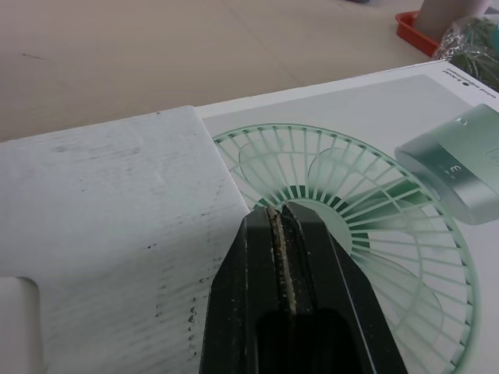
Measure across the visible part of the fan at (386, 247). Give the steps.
True size ≈ 10.4 cm
Edges: (267, 124), (475, 339)
Size in the image = √((475 - 267)² + (339 - 124)²) = 299 px
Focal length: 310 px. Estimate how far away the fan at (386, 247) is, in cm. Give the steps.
Distance from the camera = focal length × true size / size in the image = 310 × 10.4 / 299 = 10.8 cm
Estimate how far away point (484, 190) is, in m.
0.121
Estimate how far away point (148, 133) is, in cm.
12.0
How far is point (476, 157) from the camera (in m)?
0.134
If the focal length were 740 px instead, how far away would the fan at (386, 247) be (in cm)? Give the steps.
Distance from the camera = focal length × true size / size in the image = 740 × 10.4 / 299 = 25.7 cm
